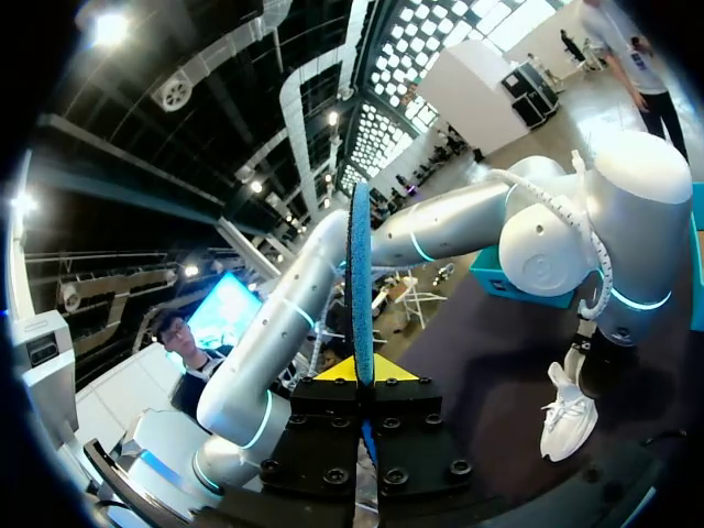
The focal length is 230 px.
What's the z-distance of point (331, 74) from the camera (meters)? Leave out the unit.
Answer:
4.524
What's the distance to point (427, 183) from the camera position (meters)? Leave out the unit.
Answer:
7.287
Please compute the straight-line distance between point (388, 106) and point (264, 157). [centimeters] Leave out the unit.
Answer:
429.4
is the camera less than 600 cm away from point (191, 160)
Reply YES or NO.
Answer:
YES
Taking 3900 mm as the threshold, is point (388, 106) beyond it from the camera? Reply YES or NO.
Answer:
YES
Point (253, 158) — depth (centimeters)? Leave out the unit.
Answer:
532.7
